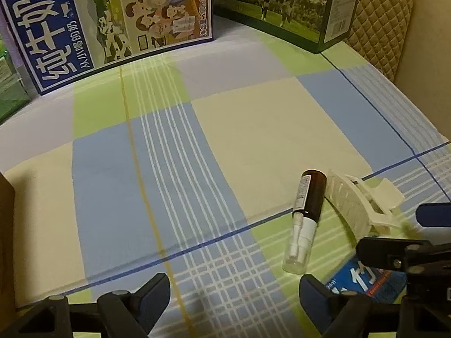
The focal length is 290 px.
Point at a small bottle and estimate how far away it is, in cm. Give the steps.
Position in the image: (311, 191)
Edge pixels: (292, 219), (317, 224)
Span in pixels = sqrt((317 - 292)^2 + (224 - 219)^2) = 25 px
Actual span: about 2.1 cm
Distance = focal length * actual span / span in pixels = 290 * 2.1 / 25 = 24.4 cm
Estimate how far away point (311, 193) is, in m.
0.237
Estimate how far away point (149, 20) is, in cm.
32.8
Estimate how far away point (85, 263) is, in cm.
22.3
